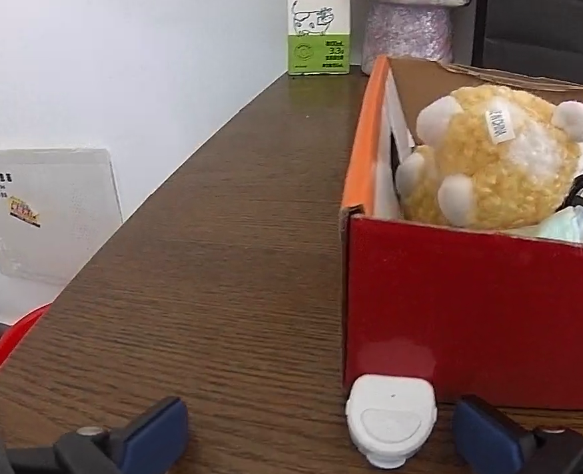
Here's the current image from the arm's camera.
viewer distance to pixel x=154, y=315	211 mm.
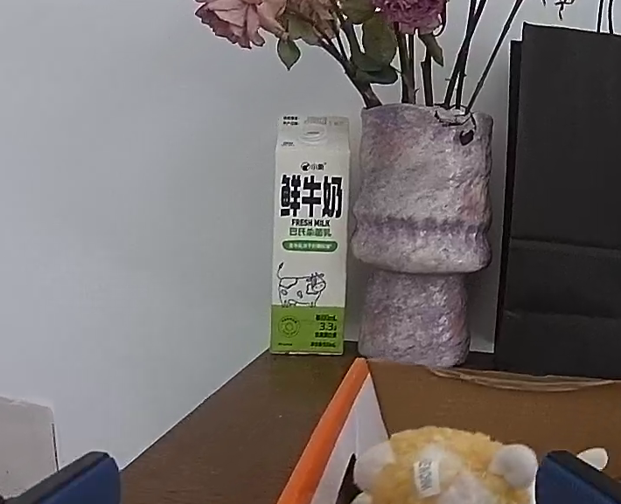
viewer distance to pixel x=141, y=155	775 mm.
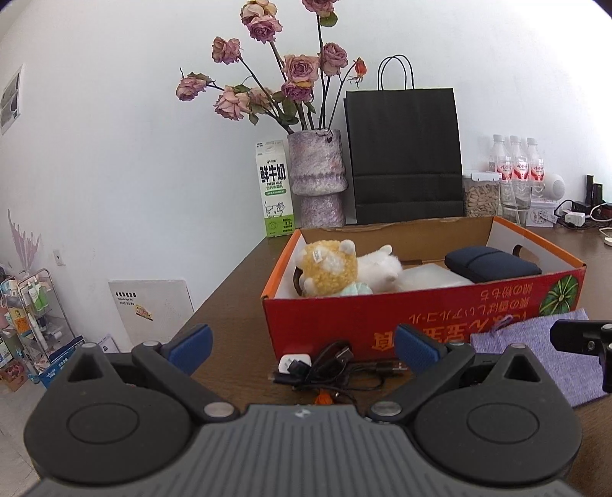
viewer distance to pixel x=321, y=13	381 mm.
